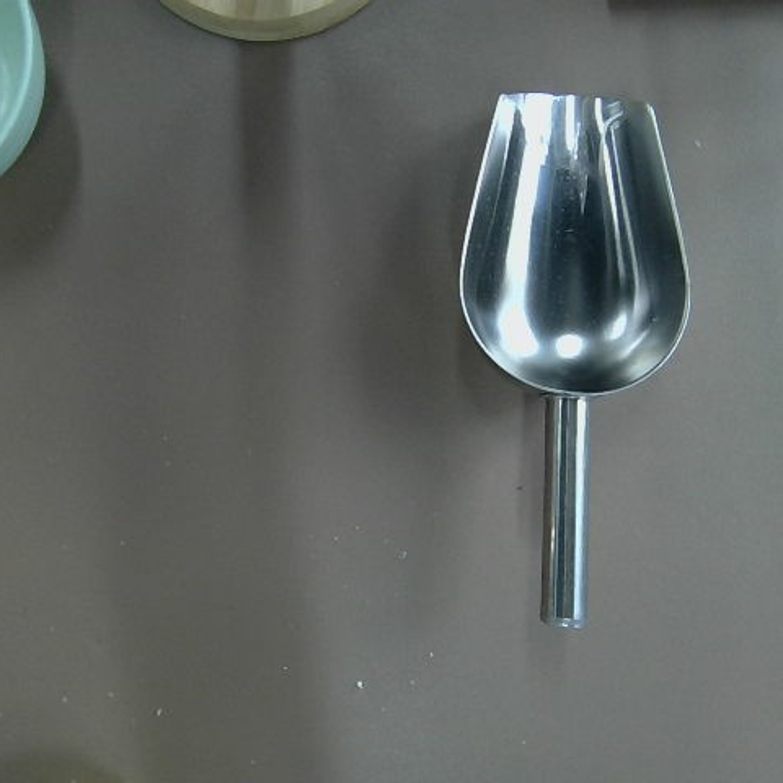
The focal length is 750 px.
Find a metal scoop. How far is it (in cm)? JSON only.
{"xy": [573, 278], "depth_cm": 33.3}
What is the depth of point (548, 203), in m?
0.336
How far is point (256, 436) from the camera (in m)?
0.360
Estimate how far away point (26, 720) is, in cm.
36.2
